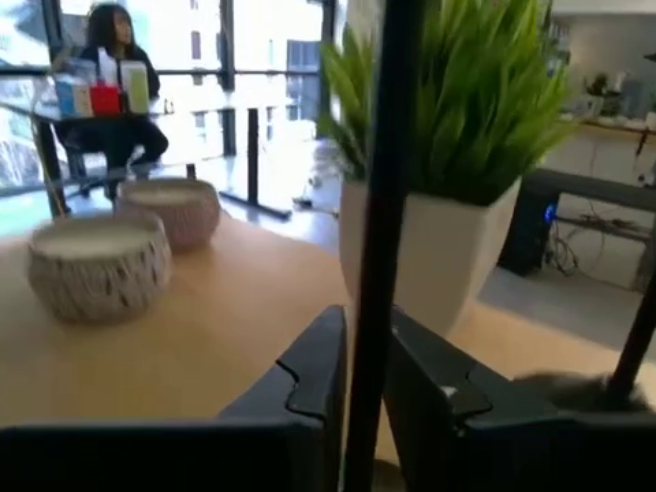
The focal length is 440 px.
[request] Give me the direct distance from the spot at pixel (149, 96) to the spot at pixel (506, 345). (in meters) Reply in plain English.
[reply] Just about 2.38 metres.
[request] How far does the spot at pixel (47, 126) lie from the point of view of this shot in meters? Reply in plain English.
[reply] About 2.14 metres.
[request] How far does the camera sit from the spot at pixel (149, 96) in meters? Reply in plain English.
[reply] About 2.22 metres.
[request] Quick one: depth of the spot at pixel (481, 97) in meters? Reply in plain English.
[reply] I'd estimate 0.16 metres.
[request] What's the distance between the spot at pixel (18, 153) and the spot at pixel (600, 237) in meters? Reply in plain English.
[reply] I get 3.80 metres.
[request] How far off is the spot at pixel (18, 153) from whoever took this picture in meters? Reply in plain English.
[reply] Roughly 3.12 metres.
